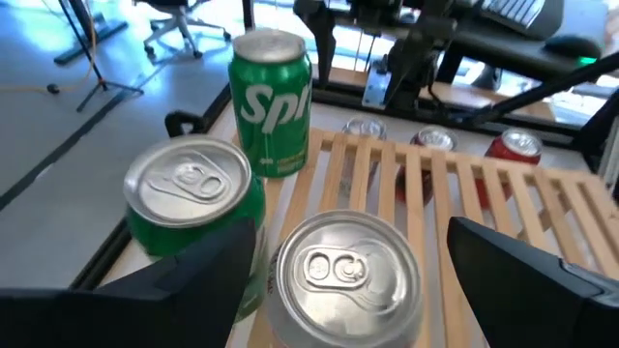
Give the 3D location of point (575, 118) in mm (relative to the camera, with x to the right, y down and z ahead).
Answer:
(564, -125, 661)

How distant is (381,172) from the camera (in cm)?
32.4

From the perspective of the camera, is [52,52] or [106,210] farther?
[52,52]

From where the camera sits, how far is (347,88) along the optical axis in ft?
2.321

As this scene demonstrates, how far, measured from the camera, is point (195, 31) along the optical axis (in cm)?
277.2

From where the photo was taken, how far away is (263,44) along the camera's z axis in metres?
0.227

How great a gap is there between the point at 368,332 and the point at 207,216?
78 mm

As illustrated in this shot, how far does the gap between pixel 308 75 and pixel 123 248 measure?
36.1 centimetres

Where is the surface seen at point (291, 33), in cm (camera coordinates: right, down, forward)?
(-1.6, -11.2, 24.3)

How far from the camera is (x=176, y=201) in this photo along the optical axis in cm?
13.3

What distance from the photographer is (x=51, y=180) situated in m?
1.577

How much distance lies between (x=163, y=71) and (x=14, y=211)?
1.325 metres

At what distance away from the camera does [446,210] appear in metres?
0.295

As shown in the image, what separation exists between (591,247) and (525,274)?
0.291m

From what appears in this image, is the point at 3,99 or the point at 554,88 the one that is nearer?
the point at 554,88

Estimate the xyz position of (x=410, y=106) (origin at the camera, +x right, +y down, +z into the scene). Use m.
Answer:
(0.200, -0.143, 0.636)

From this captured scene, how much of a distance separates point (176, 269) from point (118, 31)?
3.357m

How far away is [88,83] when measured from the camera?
2165 mm

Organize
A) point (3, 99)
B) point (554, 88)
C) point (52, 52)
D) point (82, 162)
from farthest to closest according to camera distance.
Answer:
point (52, 52)
point (3, 99)
point (82, 162)
point (554, 88)

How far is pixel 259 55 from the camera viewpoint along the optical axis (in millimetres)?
218

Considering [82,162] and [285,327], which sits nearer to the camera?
[285,327]

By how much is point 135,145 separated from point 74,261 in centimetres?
72.7

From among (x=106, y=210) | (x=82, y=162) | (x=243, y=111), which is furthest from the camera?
(x=82, y=162)
